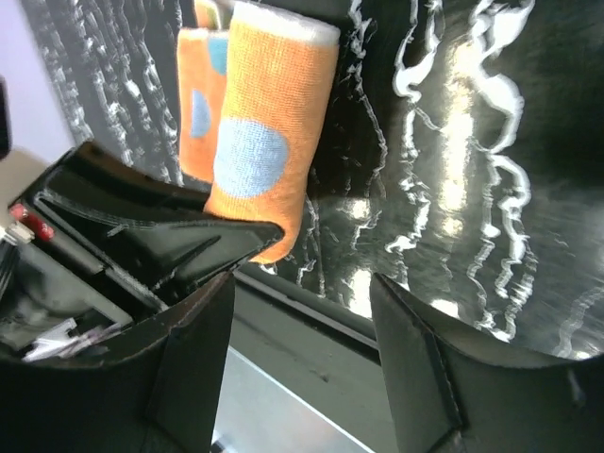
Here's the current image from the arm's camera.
the point at (314,141) further than 40 cm from cam
Write 1 for yes and 0 for no.
0
Quick one: depth of the point at (290,86), in centimetres?
16.3
depth of the point at (270,54)
Report lengths in centimetres.
15.5
Depth order question: does the point at (458,369) come after the point at (581,317) going away from the camera? Write 1 for yes and 0 for no.
0
Find the distance between the point at (503,73) and the camera. Report lengths in centimetres.
16.4
does the camera sit more than 52 cm from the point at (338,243)
Write 1 for yes and 0 for no.
0
